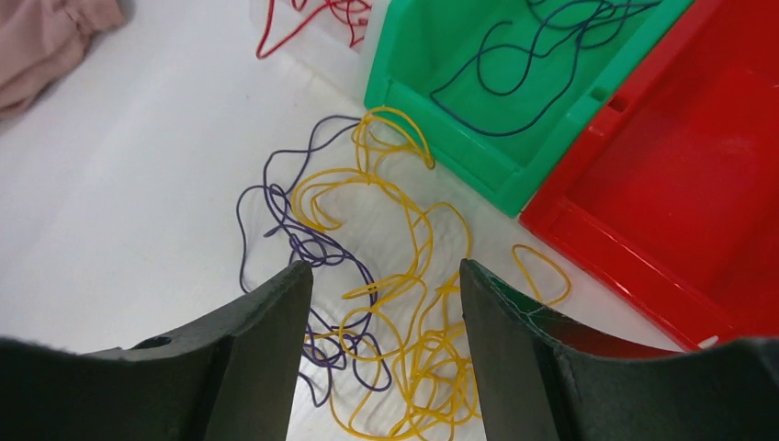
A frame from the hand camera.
How far do the fingertips need to slide left or right to match up with the green plastic bin at (434, 31) (metres)? Answer in a sentence.
Answer:
I'd say 0.030 metres to the right.
How far do the fingertips need to slide left or right to match up with the pink cloth at (47, 27) (metres)? Answer in a sentence.
Answer:
I'd say 0.290 metres to the left.
How far forward of the tool tip is the green plastic bin at (434, 31), along the tool axis (metres)? Tell me briefly.
Answer:
About 0.161 metres.
how far forward must the claw go to be level with the pink cloth at (47, 27)
In metres, please. Tell me briefly.
Answer:
About 0.261 metres along the axis.
